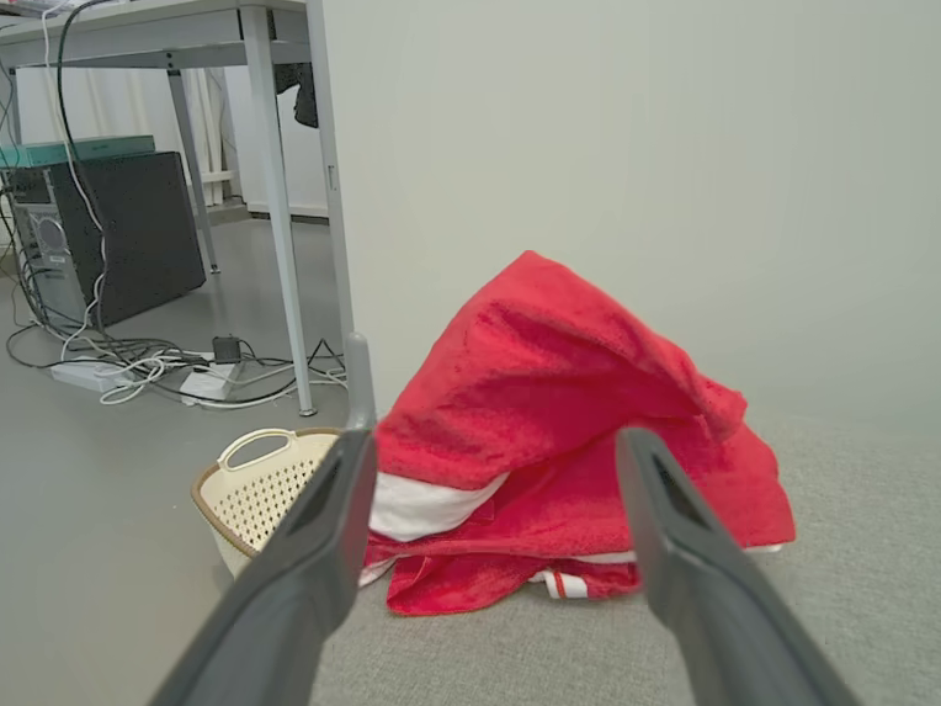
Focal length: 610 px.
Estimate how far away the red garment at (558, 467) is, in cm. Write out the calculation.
Real size ≈ 15.4 cm
Opposite edges: (498, 275), (598, 595)
Size in the image = √((598 - 498)² + (595 - 275)²) = 335 px
Depth = focal length × real size / size in the image = 610 × 15.4 / 335 = 28.0 cm
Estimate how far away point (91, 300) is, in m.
1.584
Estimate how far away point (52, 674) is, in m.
0.711
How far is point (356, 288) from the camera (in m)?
0.955
